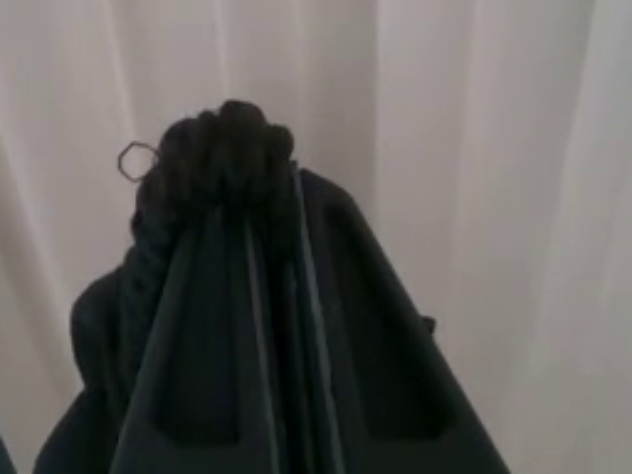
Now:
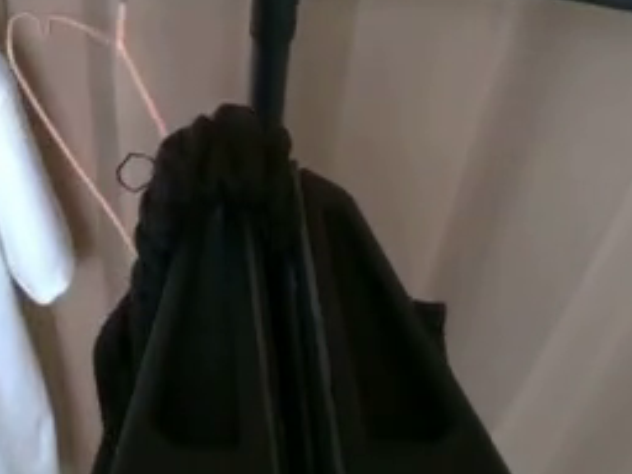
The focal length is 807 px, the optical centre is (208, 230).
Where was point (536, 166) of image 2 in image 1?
[158, 9]
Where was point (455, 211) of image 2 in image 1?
[126, 80]
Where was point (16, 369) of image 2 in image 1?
out of view
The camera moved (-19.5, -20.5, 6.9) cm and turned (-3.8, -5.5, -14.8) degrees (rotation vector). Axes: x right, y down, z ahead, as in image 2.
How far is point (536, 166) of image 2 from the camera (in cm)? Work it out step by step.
Same point in image 1: (158, 9)
Lens distortion: small
Without the rotation = (158, 9) rotated by (3.8, 5.5, 14.8) degrees = (301, -45)
Disparity in x = 301 - 536 = -235 px
Pixels from centre = 301 - 208 = 93 px
Depth = (focal length · move right - pixels from centre · move ahead) / disparity = (807 · (-19.5) - 93 · 6.9) / (-235) = (-15736.5 - 641.7) / (-235) = -16378.2 / (-235) = 69.7 cm
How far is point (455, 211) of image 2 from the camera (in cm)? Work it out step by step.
Same point in image 1: (126, 80)
Lens distortion: small
Without the rotation = (126, 80) rotated by (3.8, 5.5, 14.8) degrees = (251, 19)
Disparity in x = 251 - 455 = -204 px
Pixels from centre = 251 - 208 = 43 px
Depth = (focal length · move right - pixels from centre · move ahead) / disparity = (807 · (-19.5) - 43 · 6.9) / (-204) = (-15736.5 - 296.7) / (-204) = -16033.2 / (-204) = 78.6 cm
